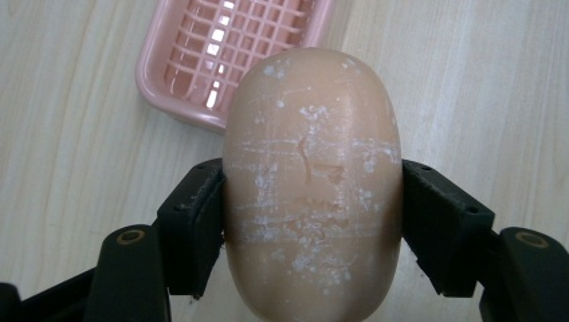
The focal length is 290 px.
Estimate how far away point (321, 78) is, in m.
0.080
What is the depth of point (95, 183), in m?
0.179
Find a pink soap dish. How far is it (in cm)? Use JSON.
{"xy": [210, 36], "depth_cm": 16.8}
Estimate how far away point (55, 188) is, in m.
0.180
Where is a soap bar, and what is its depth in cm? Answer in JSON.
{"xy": [313, 189], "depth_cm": 7.5}
